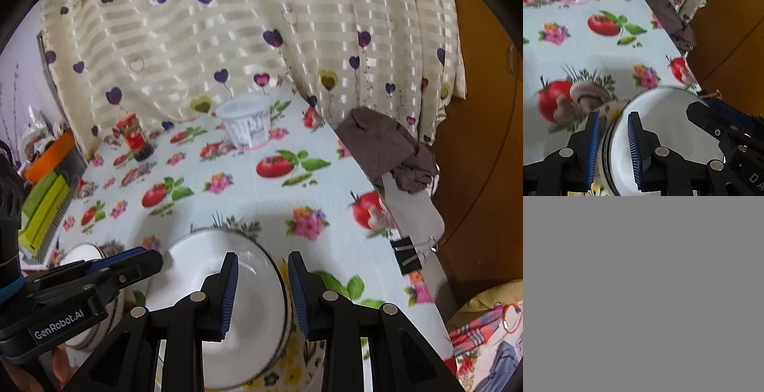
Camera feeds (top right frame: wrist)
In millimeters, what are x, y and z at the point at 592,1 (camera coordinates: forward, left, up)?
(354, 110, 216)

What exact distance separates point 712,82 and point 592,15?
34.43 inches

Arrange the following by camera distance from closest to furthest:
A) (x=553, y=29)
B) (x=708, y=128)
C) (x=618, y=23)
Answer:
(x=708, y=128), (x=553, y=29), (x=618, y=23)

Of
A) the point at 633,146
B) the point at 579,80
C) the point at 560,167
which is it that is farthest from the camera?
the point at 579,80

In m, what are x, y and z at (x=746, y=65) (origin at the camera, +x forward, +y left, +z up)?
(0.837, -0.553, 0.150)

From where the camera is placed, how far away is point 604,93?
0.26 m

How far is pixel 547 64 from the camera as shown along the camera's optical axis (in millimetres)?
231

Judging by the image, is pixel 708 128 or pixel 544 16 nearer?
pixel 708 128

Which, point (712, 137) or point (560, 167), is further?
point (712, 137)

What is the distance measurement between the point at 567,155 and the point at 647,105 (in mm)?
99

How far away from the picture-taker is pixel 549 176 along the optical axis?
61 millimetres

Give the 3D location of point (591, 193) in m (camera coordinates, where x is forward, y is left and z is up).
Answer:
(0.172, 0.051, -0.106)

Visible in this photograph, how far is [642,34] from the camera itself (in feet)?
1.21

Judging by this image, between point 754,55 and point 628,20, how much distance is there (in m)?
0.74

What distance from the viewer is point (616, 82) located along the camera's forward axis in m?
0.27

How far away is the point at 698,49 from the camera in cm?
102.1

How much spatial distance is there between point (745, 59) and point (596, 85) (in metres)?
0.86

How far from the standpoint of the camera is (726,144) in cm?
11.5

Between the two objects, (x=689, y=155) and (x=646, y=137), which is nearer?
(x=646, y=137)

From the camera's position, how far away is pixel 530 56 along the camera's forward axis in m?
0.22

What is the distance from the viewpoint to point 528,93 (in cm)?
19.8

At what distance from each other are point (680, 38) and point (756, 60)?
446 millimetres

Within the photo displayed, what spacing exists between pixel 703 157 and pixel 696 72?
1.00m
